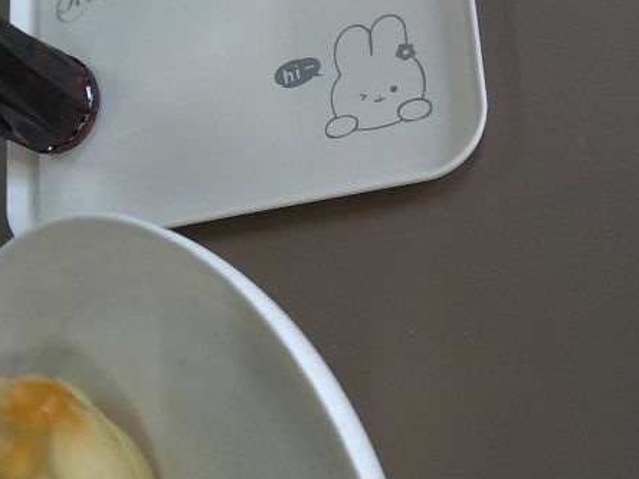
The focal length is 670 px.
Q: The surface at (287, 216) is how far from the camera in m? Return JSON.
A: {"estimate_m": 0.369}
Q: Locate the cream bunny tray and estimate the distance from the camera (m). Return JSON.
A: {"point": [220, 117], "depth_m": 0.397}
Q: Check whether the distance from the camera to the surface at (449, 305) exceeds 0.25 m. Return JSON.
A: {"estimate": true}
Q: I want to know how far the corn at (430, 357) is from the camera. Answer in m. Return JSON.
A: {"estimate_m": null}
